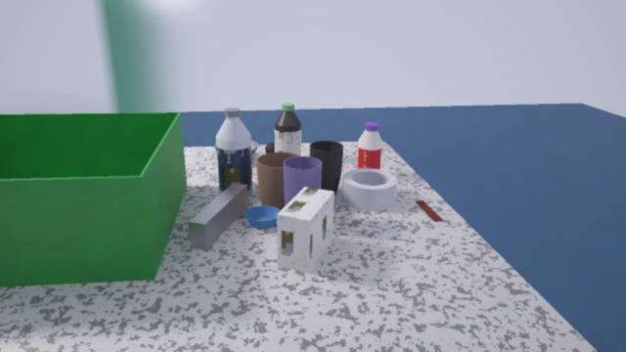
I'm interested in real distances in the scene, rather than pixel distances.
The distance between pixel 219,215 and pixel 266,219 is 0.103 meters.
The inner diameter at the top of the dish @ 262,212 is 0.062 meters.
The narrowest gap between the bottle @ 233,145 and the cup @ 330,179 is 0.119 meters.
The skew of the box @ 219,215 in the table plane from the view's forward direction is 15 degrees.
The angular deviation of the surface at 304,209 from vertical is 90 degrees.
